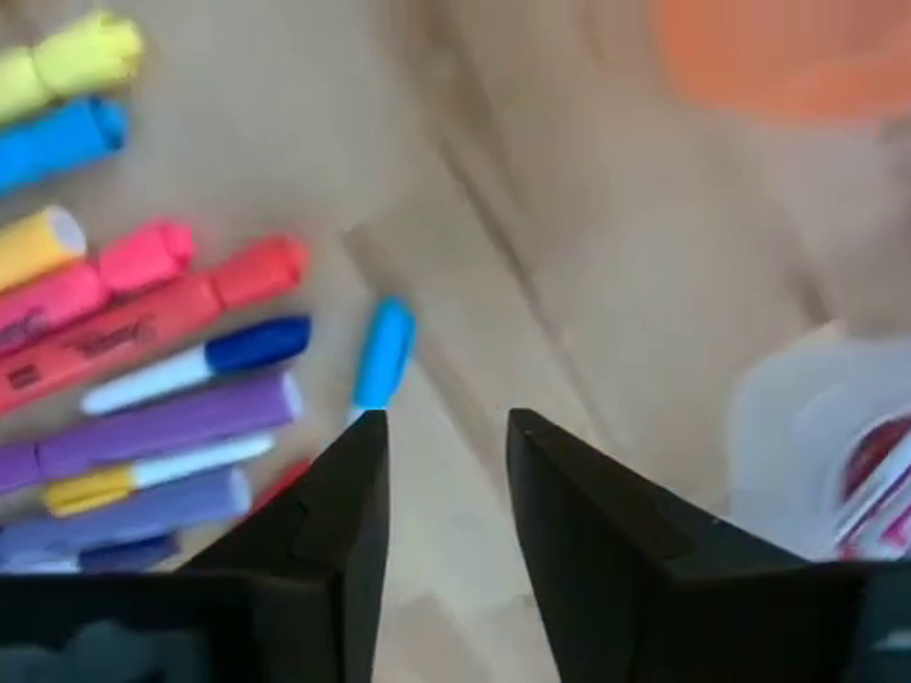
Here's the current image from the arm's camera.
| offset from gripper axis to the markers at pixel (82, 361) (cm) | 11.4 to the left, then 2.1 down |
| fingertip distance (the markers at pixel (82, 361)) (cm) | 14.6 |
